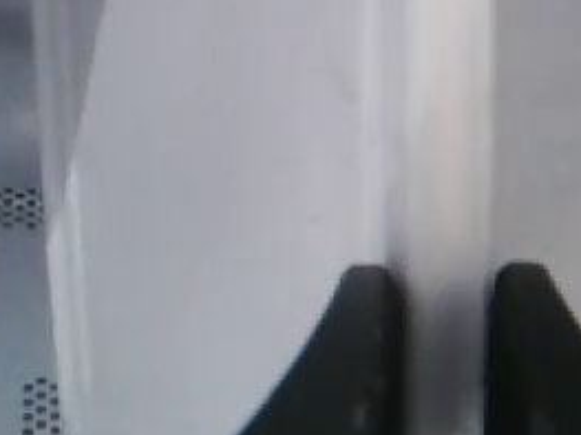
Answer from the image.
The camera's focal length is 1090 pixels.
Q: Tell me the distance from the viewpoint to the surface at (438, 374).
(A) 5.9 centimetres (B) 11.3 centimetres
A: (B)
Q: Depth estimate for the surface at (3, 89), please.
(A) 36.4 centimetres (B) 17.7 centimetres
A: (A)
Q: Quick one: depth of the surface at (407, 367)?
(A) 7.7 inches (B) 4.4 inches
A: (B)
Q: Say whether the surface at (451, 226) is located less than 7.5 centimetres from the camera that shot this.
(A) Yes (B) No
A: (B)
